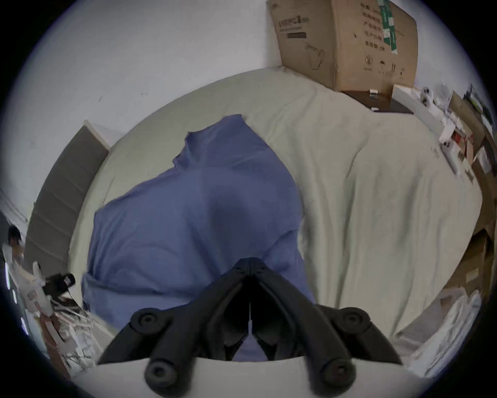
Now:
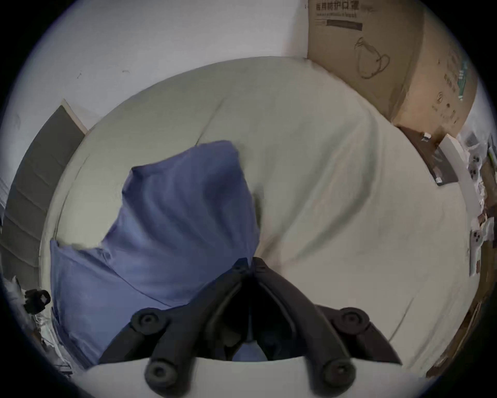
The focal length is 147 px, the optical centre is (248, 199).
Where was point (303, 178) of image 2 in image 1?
[272, 127]
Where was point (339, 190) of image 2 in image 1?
[288, 126]
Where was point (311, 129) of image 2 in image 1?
[275, 110]
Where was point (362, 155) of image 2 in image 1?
[303, 113]
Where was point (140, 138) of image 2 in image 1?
[182, 136]
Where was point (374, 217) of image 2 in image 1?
[309, 131]
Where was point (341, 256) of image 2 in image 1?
[292, 144]
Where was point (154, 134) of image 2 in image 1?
[192, 131]
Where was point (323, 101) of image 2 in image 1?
[285, 95]
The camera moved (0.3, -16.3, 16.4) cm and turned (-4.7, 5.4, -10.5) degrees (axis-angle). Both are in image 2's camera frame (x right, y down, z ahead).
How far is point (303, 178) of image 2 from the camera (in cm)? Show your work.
Same point in image 1: (272, 127)
Lens distortion: too large to triangulate
Depth by eye ≈ 14.2 cm
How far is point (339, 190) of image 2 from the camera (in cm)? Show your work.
Same point in image 1: (288, 126)
Lens distortion: too large to triangulate
Depth by eye ≈ 13.1 cm
